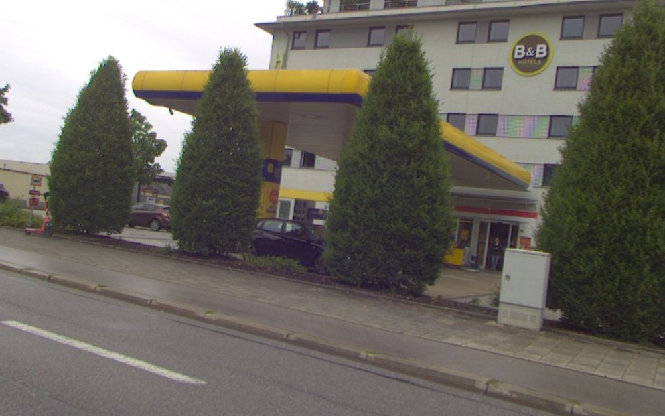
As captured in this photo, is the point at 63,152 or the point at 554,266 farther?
the point at 63,152

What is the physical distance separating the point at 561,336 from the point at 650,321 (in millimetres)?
1464

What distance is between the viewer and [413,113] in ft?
48.8

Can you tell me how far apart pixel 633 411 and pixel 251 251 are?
11.6m

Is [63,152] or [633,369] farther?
[63,152]

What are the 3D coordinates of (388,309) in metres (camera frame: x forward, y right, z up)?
(12.47, 1.03, -1.84)

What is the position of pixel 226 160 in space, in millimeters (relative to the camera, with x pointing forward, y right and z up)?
(16937, -2764, 1186)

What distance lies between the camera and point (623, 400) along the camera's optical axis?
7.96 metres

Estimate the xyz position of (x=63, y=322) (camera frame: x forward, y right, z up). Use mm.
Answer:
(7998, -3370, -1383)

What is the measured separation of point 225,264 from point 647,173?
9.41m

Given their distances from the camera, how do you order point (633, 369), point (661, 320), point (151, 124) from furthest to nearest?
1. point (151, 124)
2. point (661, 320)
3. point (633, 369)

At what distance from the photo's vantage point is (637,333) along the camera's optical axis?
38.8 ft

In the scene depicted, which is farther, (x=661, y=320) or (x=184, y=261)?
(x=184, y=261)

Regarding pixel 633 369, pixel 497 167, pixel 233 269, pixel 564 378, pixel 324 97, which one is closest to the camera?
pixel 564 378

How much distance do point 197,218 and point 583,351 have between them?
974cm

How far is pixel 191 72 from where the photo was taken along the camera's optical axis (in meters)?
21.1

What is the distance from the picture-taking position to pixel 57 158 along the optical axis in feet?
64.0

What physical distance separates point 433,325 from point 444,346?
1.72m

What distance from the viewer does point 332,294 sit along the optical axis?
1377 centimetres

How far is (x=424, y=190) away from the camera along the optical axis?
47.6ft

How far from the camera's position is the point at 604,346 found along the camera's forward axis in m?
11.5

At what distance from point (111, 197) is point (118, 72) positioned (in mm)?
3829

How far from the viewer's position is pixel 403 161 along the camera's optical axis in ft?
47.8
